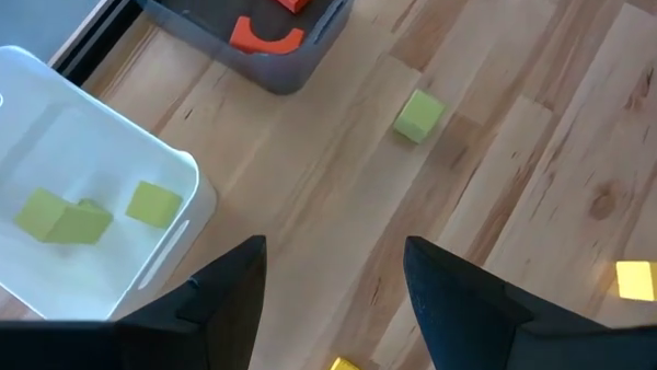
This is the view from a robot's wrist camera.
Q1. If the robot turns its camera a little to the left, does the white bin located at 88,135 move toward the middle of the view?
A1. yes

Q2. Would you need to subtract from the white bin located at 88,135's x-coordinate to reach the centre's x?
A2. no

